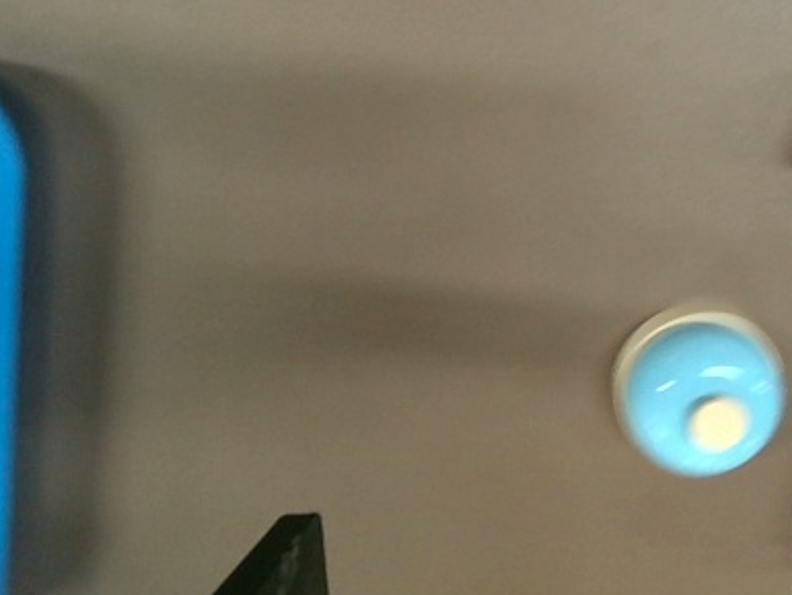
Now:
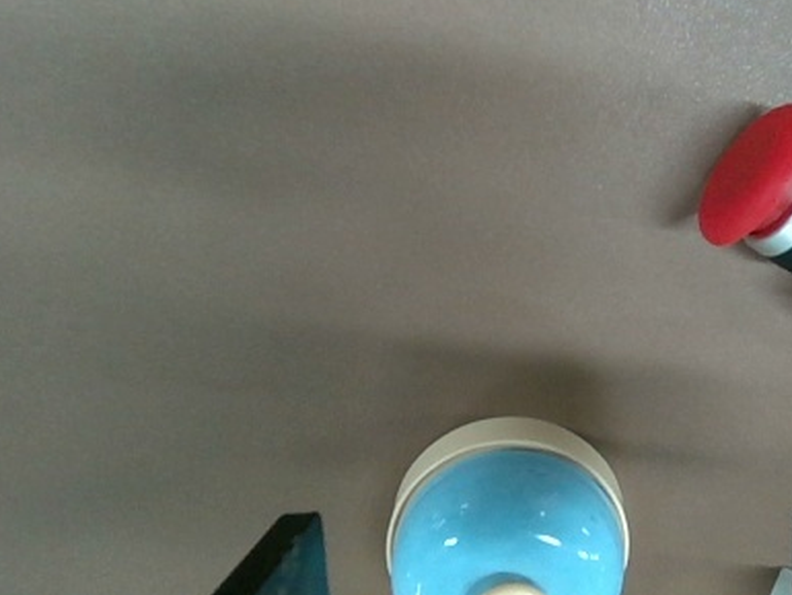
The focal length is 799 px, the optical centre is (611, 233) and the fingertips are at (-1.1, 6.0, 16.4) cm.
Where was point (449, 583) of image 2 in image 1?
[671, 409]
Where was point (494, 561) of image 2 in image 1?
[699, 389]
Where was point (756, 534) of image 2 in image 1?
out of view
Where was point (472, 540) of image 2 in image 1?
[684, 378]
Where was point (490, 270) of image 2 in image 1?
[675, 205]
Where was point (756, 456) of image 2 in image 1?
out of view
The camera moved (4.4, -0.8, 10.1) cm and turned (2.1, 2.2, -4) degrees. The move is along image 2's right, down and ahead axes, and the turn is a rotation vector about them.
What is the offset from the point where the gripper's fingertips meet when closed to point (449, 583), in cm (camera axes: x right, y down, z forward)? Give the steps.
Match in image 1: (671, 409)
Lens distortion: small
Without the rotation = (671, 409) rotated by (-2.1, -2.2, 4) degrees = (627, 442)
Parallax in x = 627 - 449 = 178 px
Pixels from centre = 627 - 611 = 16 px
Depth = (focal length * move right - pixels from centre * move ahead) / parallax = (799 * 4.4 - 16 * 10.1) / 178 = (3515.6 - 161.6) / 178 = 3354 / 178 = 18.8 cm
Right of the camera = (x - centre x) * depth / focal length = (449 - 611) * 18.8 / 799 = -3.8 cm
Down from the camera = (y - centre y) * depth / focal length = (583 - 233) * 18.8 / 799 = 8.2 cm
From the fingertips = (right, down, depth) - fingertips = (-3.8, 8.2, 18.8) - (-1.1, 6.0, 16.4) = (-2.7, 2.2, 2.4) cm
If I closed now, would that point be between the fingertips? no
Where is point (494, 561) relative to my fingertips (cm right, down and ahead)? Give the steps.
Match in image 1: (699, 389)
Lens distortion: small
Without the rotation = (699, 389) rotated by (-2.1, -2.2, 4) degrees = (657, 424)
Parallax in x = 657 - 494 = 163 px
Pixels from centre = 657 - 611 = 46 px
Depth = (focal length * move right - pixels from centre * move ahead) / parallax = (799 * 4.4 - 46 * 10.1) / 163 = (3515.6 - 464.6) / 163 = 3051 / 163 = 18.7 cm
Right of the camera = (x - centre x) * depth / focal length = (494 - 611) * 18.7 / 799 = -2.7 cm
Down from the camera = (y - centre y) * depth / focal length = (561 - 233) * 18.7 / 799 = 7.7 cm
From the fingertips = (right, down, depth) - fingertips = (-2.7, 7.7, 18.7) - (-1.1, 6.0, 16.4) = (-1.6, 1.7, 2.3) cm
If I closed now, would that point be between the fingertips? no
